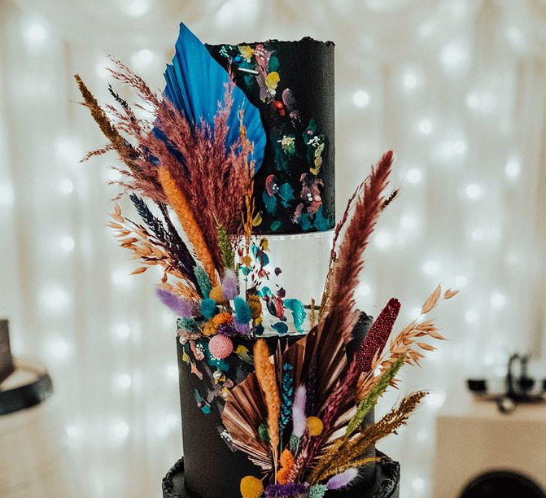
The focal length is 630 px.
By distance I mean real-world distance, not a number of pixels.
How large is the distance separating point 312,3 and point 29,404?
1282mm

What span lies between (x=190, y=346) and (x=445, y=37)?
152 centimetres

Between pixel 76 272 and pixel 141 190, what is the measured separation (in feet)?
4.20

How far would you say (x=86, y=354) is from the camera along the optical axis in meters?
1.99

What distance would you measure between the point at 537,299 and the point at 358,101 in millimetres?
1026

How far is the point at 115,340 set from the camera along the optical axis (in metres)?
2.01

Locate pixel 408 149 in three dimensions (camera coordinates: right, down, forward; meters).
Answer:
(0.48, -0.35, 2.25)

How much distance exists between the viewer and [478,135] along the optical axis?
89.8 inches

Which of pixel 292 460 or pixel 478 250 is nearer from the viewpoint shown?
pixel 292 460

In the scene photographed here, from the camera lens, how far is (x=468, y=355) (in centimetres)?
239

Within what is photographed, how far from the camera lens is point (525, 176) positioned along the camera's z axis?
2.30 metres

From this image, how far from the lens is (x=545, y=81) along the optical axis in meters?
2.24

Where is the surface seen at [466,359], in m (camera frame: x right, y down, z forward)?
(0.73, 0.42, 2.39)

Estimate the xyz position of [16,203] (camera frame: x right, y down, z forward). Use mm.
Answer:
(-746, -134, 1847)

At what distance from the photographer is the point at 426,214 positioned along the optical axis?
7.57 feet

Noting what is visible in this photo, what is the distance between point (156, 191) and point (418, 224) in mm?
1693

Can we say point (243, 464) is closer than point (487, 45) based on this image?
Yes

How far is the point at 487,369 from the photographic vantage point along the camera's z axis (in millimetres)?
2331

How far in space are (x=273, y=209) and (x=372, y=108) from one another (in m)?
1.48

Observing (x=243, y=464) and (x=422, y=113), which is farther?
(x=422, y=113)

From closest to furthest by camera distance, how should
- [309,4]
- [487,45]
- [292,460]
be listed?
[292,460]
[309,4]
[487,45]

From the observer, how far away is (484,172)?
2306 millimetres

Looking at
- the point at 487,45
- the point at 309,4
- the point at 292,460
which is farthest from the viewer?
the point at 487,45
